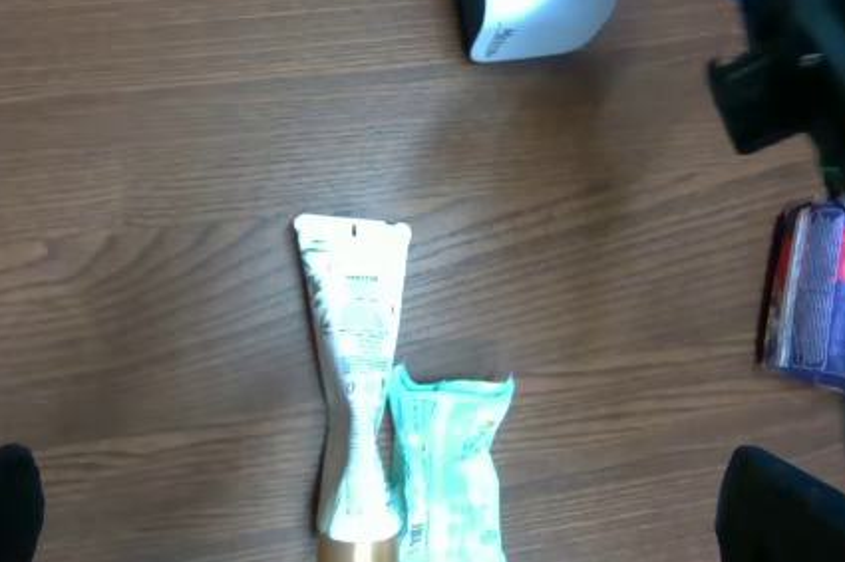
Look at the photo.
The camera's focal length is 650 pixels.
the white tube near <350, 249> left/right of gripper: Left.
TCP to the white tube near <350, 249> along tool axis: 28 cm.
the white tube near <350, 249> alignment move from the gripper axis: Left 1 cm, down 10 cm.
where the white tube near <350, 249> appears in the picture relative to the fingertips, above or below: Above.
